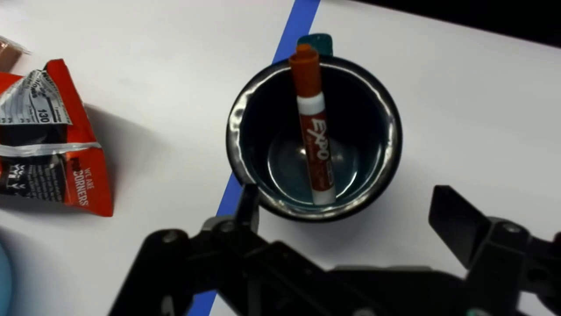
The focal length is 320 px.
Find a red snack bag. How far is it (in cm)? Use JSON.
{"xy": [88, 175], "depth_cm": 26.4}
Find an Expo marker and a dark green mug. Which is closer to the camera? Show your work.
Expo marker: pixel (315, 149), depth ≈ 21.6 cm
Dark green mug: pixel (395, 132), depth ≈ 18.7 cm
Comparison: 18.7 < 21.6
Answer: dark green mug
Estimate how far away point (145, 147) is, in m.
0.298
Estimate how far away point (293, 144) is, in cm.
26.4
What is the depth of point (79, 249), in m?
0.285
